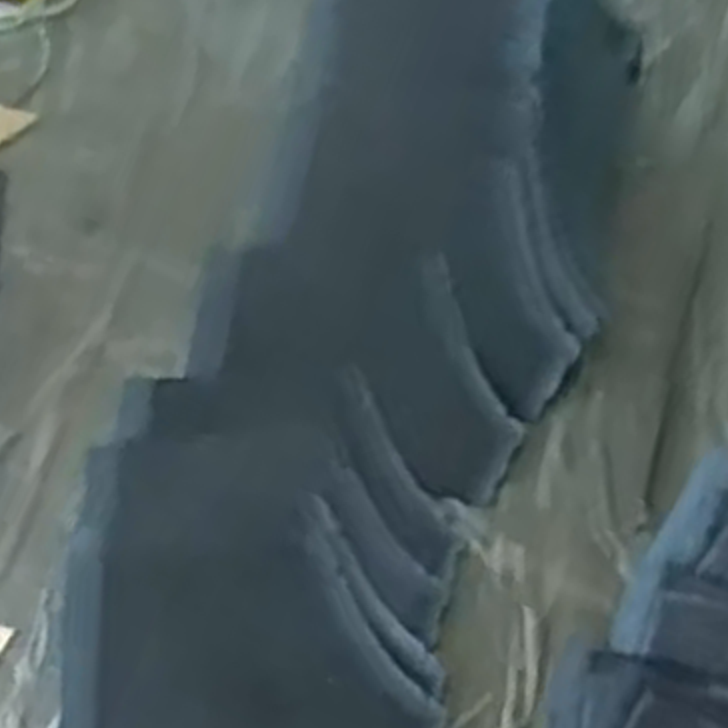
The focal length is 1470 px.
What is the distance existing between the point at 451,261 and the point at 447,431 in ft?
0.180

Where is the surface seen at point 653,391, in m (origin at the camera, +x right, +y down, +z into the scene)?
(0.091, 0.008, 0.479)

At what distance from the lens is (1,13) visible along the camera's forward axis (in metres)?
0.541

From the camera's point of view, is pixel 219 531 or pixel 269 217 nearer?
pixel 219 531

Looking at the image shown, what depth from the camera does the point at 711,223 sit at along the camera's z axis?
0.511 m

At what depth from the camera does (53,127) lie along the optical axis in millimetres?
521

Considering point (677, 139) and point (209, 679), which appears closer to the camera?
point (209, 679)

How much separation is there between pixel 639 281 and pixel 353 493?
0.126 metres

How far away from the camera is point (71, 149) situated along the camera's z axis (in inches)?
20.39

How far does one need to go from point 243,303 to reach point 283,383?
0.034 m

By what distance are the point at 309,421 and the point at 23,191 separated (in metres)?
0.137

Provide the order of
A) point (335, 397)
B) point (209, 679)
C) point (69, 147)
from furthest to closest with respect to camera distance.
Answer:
point (69, 147), point (335, 397), point (209, 679)

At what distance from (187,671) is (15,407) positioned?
10.5 cm

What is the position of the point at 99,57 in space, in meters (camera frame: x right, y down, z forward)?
(-0.099, -0.115, 0.537)

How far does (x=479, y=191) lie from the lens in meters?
0.473

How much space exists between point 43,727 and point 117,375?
11.5 cm

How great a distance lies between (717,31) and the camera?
1.810 ft

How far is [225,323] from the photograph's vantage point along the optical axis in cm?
48.0

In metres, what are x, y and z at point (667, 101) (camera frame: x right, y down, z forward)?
(0.108, -0.094, 0.534)

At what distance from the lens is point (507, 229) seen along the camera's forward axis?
46.9cm

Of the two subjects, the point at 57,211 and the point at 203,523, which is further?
the point at 57,211

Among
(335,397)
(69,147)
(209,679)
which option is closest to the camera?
(209,679)

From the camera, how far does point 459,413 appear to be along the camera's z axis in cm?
46.4
